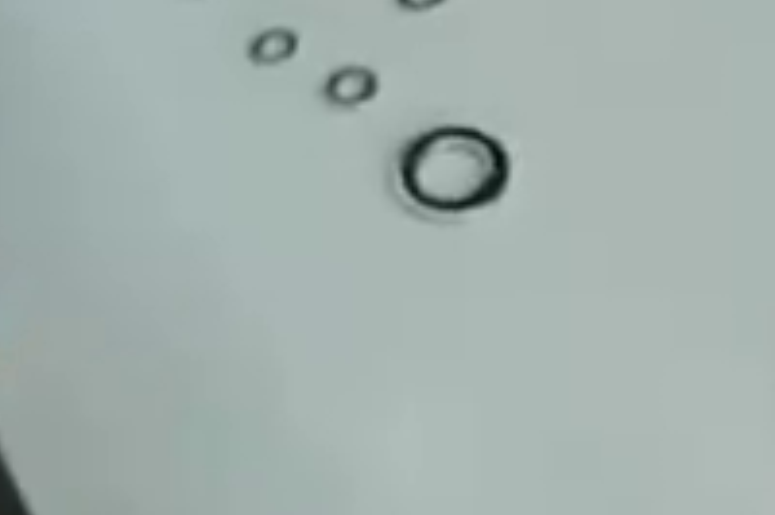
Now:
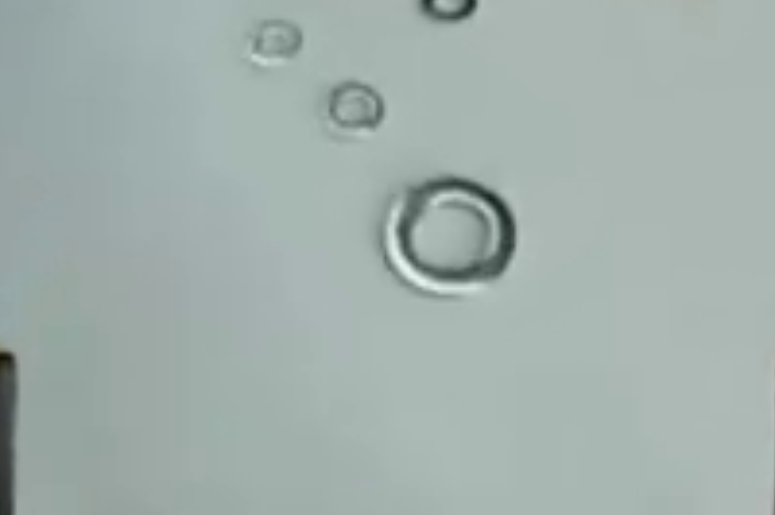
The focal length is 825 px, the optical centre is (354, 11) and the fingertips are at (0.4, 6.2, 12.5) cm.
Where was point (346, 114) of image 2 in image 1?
[345, 93]
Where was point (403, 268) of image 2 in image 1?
[411, 203]
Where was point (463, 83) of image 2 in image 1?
[445, 54]
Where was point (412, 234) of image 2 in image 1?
[416, 175]
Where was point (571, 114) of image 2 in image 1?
[542, 66]
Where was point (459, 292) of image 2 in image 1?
[462, 218]
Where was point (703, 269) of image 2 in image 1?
[677, 174]
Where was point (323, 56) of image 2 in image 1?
[317, 51]
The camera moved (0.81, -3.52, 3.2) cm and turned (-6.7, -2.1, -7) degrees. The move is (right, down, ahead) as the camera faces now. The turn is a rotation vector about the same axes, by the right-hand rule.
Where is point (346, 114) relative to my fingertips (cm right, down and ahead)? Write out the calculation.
Same point in image 1: (345, 93)
Lens distortion: small
Without the rotation = (345, 93) rotated by (6.7, 2.1, 7) degrees = (371, -3)
Parallax in y = -3 - 114 = -117 px
Pixels from centre = -3 - 11 = -14 px
Depth = (focal length * move down - pixels from centre * move ahead) / parallax = (825 * (-3.52) - (-14) * 3.2) / (-117) = (-2904 - (-44.8)) / (-117) = -2859.2 / (-117) = 24.4 cm
Right of the camera = (x - centre x) * depth / focal length = (346 - 354) * 24.4 / 825 = -0.2 cm
Down from the camera = (y - centre y) * depth / focal length = (114 - 11) * 24.4 / 825 = 3.0 cm
Offset = (right, down, depth) - fingertips = (-0.2, 3.0, 24.4) - (0.4, 6.2, 12.5) = (-0.6, -3.2, 11.9) cm
Between the fingers? no
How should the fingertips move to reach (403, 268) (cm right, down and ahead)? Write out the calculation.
Same point in image 1: (411, 203)
Lens distortion: small
Without the rotation = (411, 203) rotated by (6.7, 2.1, 7) degrees = (422, 111)
Parallax in y = 111 - 268 = -157 px
Pixels from centre = 111 - 11 = 100 px
Depth = (focal length * move down - pixels from centre * move ahead) / parallax = (825 * (-3.52) - 100 * 3.2) / (-157) = (-2904 - 320) / (-157) = -3224 / (-157) = 20.5 cm
Right of the camera ~ 1.3 cm
Down from the camera ~ 6.6 cm
Offset = (right, down, depth) - fingertips = (1.3, 6.6, 20.5) - (0.4, 6.2, 12.5) = (0.9, 0.4, 8.0) cm
Between the fingers? no
